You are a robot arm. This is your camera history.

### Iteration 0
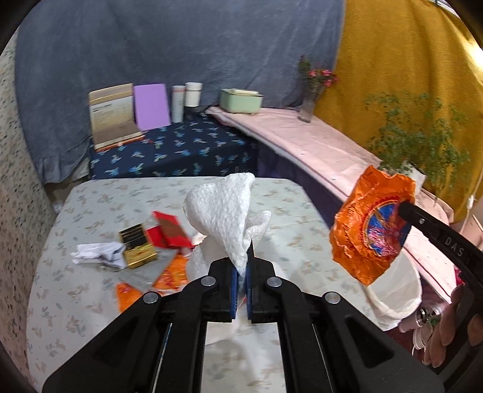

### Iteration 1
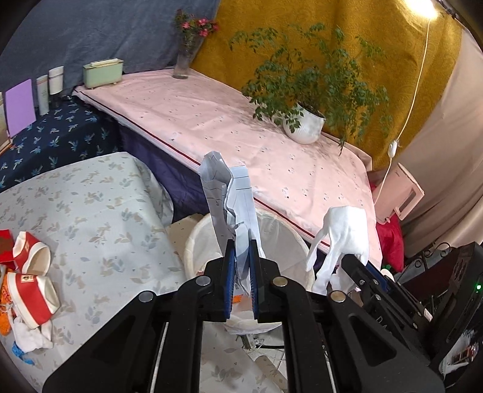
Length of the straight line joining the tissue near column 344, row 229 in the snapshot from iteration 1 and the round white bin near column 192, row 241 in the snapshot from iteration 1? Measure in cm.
about 23.6 centimetres


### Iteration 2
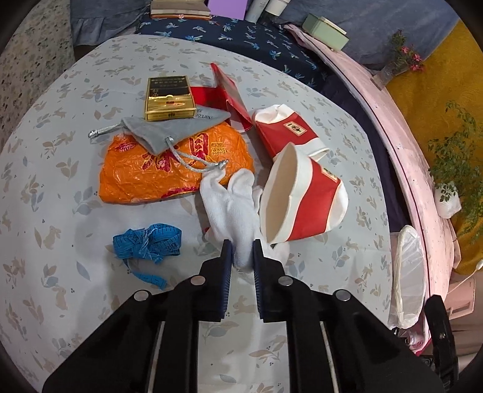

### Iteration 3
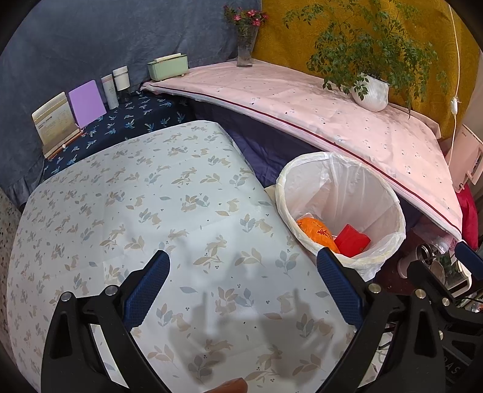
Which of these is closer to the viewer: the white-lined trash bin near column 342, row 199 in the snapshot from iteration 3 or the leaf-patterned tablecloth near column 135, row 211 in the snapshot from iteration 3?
the leaf-patterned tablecloth

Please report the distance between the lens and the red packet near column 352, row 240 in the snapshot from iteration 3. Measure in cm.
about 33.5 centimetres

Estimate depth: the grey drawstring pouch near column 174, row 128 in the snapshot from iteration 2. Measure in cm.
about 14.9 centimetres

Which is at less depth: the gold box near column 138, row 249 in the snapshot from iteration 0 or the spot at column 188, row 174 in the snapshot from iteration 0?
the gold box near column 138, row 249 in the snapshot from iteration 0

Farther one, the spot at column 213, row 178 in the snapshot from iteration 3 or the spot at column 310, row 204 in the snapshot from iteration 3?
the spot at column 310, row 204 in the snapshot from iteration 3

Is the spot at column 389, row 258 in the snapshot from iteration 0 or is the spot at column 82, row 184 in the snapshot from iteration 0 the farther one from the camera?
the spot at column 82, row 184 in the snapshot from iteration 0

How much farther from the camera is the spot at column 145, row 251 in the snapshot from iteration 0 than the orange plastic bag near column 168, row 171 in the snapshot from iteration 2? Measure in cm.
12.9 centimetres

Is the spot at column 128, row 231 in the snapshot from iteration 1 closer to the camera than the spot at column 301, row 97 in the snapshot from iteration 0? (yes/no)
yes

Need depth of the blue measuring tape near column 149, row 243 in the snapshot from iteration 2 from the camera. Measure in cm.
about 13.0 centimetres

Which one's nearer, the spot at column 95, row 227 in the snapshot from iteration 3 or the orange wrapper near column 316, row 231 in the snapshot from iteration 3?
the spot at column 95, row 227 in the snapshot from iteration 3

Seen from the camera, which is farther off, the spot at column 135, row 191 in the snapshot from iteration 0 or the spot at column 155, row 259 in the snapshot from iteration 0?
the spot at column 135, row 191 in the snapshot from iteration 0

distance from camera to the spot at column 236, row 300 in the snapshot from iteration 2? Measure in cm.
about 14.9 centimetres

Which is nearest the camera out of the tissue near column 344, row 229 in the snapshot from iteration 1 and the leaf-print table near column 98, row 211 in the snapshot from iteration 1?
the tissue

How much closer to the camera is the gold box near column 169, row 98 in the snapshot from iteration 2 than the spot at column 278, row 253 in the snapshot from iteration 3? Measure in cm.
4.8 centimetres

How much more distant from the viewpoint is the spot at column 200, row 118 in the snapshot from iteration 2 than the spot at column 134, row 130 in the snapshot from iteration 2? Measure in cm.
about 3.7 centimetres

